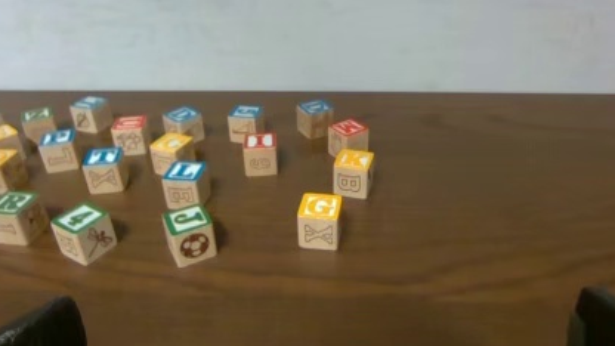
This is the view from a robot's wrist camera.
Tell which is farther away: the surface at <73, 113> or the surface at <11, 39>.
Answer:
surface at <11, 39>
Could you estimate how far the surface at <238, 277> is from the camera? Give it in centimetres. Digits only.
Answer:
34.1
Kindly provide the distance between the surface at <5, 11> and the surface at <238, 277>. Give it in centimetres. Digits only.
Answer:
49.7
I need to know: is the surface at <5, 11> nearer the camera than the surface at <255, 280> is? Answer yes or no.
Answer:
no
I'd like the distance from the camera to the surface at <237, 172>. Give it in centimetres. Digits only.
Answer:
45.7
